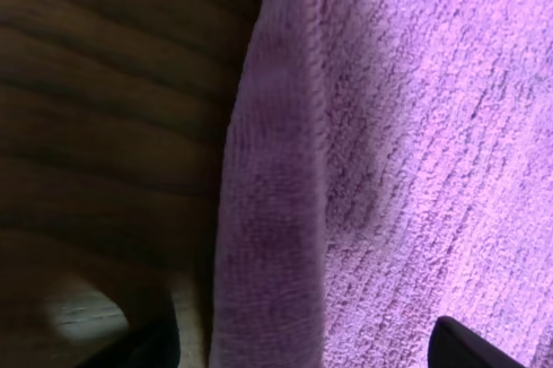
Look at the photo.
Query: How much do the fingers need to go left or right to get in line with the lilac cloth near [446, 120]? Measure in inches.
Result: right by 2.1 inches
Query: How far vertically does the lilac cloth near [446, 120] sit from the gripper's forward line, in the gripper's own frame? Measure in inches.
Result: up by 1.6 inches
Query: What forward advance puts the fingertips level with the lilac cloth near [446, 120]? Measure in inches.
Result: about 2.4 inches
